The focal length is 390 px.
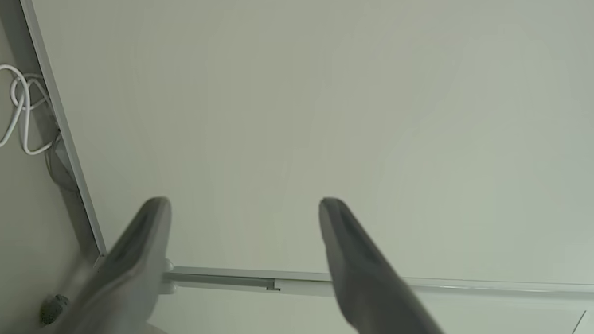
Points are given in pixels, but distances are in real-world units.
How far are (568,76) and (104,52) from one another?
31.03 inches

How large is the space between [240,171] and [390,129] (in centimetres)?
29.8

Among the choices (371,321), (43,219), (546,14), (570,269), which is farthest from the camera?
(570,269)

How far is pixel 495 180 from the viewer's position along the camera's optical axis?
790 millimetres

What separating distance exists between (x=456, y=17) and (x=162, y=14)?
0.471 m

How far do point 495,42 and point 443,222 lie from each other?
0.366 meters

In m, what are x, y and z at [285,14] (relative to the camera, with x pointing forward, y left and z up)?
(0.636, 0.019, 0.246)

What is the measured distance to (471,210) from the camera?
2.713 ft

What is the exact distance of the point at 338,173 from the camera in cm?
78.9

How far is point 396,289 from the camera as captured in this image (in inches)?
2.72

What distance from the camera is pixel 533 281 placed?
36.22 inches

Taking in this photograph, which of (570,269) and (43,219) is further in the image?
(570,269)

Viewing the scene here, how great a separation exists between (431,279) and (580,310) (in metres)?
0.353

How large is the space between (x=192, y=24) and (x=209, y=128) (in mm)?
190

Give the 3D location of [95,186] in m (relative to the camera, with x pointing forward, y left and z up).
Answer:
(0.806, 0.438, -0.041)

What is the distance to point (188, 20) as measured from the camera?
2.093ft

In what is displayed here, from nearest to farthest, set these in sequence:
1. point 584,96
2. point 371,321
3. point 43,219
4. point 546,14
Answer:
point 371,321
point 546,14
point 584,96
point 43,219

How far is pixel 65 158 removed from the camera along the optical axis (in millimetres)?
822

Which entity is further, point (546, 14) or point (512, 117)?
point (512, 117)

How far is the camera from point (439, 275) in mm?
921

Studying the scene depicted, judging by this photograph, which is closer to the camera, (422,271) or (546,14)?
(546,14)

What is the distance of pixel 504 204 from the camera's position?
0.819m

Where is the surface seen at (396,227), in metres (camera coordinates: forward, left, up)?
(0.854, -0.212, -0.129)
